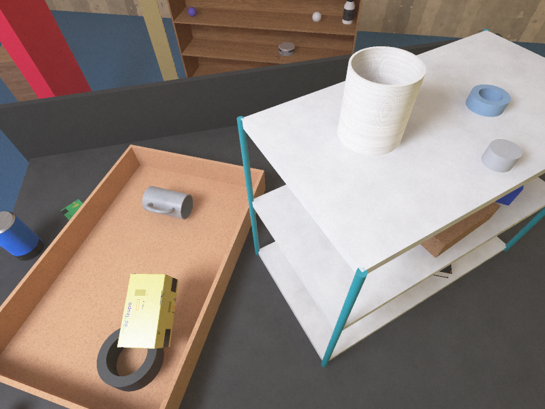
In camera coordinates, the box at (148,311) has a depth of 22.9 inches.
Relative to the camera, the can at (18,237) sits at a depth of 29.6 inches.
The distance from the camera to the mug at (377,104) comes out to 14.7 inches.
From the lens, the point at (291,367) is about 25.4 inches away.
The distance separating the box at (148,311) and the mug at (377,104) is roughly 19.5 inches.
